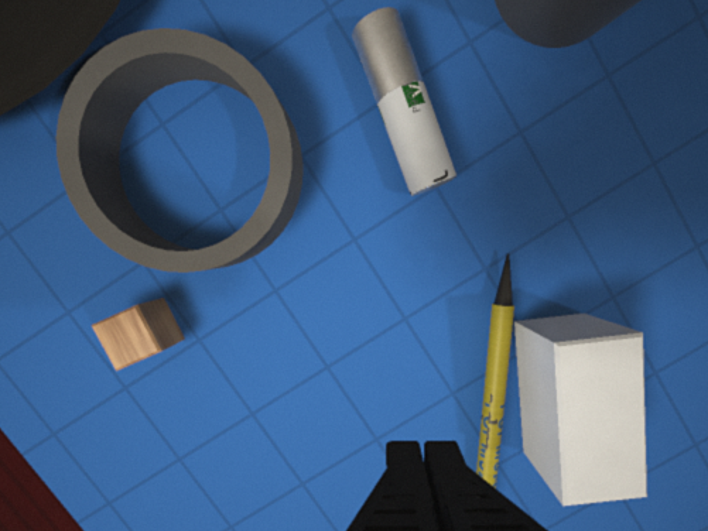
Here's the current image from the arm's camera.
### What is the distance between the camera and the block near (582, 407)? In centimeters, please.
Roughly 13.5 centimeters from the viewpoint.

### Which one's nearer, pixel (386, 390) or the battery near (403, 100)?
The battery near (403, 100), it seems.

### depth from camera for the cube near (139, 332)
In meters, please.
Around 0.162 meters.

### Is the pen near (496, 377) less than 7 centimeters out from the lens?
Nope

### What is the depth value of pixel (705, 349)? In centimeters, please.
Depth: 17.2 centimeters.

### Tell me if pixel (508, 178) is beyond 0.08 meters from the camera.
Yep

